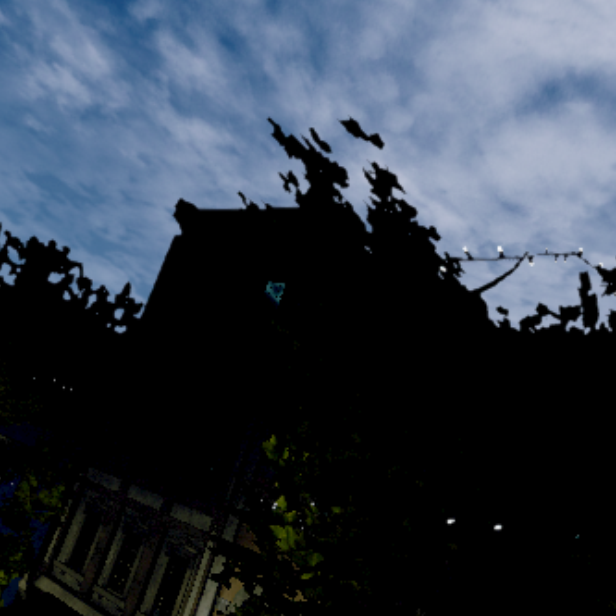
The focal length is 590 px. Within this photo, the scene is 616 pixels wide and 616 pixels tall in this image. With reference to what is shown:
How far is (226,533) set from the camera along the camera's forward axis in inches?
492

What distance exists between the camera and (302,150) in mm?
3377

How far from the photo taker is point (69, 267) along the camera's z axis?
42.2ft

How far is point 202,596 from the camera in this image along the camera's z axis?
12163 mm

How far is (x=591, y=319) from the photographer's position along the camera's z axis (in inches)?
263

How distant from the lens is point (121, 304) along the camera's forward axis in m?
16.1

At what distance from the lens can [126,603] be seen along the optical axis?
1299 cm
